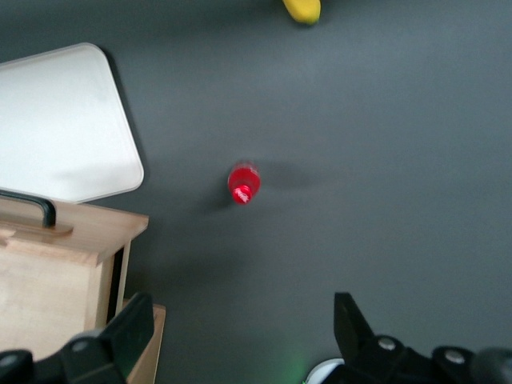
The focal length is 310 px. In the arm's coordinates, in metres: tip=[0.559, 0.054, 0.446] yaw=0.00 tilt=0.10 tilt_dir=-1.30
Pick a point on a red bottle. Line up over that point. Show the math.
Red bottle: at (244, 182)
Where the gripper would land: (248, 183)
Gap right in the picture ≈ -0.006 m
Gap up in the picture ≈ 0.002 m
Picture right, in the arm's axes = (cos(yaw), sin(yaw)) = (cos(0.00), sin(0.00)) = (1.000, 0.000)
Picture up, in the arm's axes = (-sin(yaw), cos(yaw)) = (0.000, 1.000)
Move = gap right × picture right + gap up × picture up = -0.006 × (1.000, 0.000) + 0.002 × (0.000, 1.000) = (-0.006, 0.002) m
Target = tip + move = (0.559, 0.054) + (-0.006, 0.002) = (0.553, 0.056) m
Distance to move = √((-0.006)² + 0.002²) = 0.006 m
Lined up already (within 0.02 m)? 0.006 < 0.02, so yes
